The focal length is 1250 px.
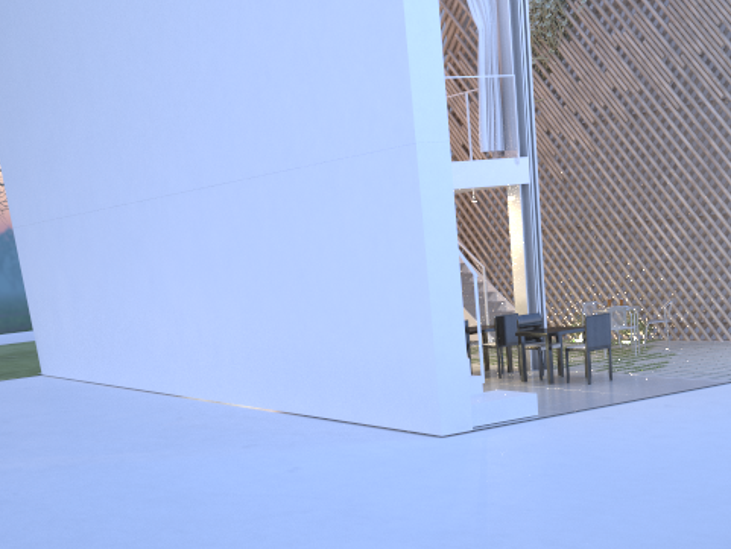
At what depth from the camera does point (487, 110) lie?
914 centimetres

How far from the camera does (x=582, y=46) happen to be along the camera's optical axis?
1104cm

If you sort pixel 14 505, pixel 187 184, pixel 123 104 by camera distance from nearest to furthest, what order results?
pixel 14 505
pixel 187 184
pixel 123 104

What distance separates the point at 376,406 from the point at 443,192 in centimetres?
125

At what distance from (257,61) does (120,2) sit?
6.98ft

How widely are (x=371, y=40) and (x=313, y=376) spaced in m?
1.95

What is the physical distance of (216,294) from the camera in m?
8.92

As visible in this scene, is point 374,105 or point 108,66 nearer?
point 374,105

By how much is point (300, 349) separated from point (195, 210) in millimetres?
1591

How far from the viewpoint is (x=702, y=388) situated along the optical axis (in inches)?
292

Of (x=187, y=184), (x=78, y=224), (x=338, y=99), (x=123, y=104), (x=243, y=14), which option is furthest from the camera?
(x=78, y=224)

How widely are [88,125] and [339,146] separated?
160 inches

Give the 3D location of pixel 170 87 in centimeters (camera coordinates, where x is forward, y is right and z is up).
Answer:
(911, -125, 111)

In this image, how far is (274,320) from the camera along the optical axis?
8163 millimetres

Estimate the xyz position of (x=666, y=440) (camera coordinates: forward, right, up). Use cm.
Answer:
(579, 138, -72)

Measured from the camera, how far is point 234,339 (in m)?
8.75

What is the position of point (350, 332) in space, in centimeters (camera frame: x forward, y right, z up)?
(730, -8, -32)

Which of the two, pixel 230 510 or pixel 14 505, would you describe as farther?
pixel 14 505

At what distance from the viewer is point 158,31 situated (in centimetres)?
916

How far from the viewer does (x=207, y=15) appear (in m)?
8.45

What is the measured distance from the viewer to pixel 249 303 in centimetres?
846

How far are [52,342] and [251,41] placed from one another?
560cm

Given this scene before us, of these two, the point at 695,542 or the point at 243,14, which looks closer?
the point at 695,542
